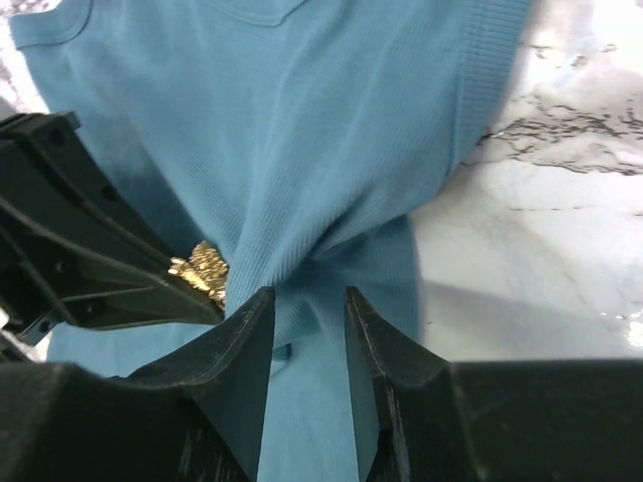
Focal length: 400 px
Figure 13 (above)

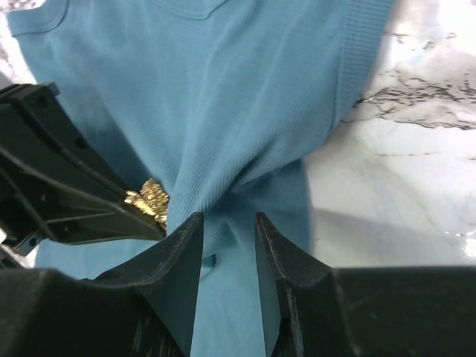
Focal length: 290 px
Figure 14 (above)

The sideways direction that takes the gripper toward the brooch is left.
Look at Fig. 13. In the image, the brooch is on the left.
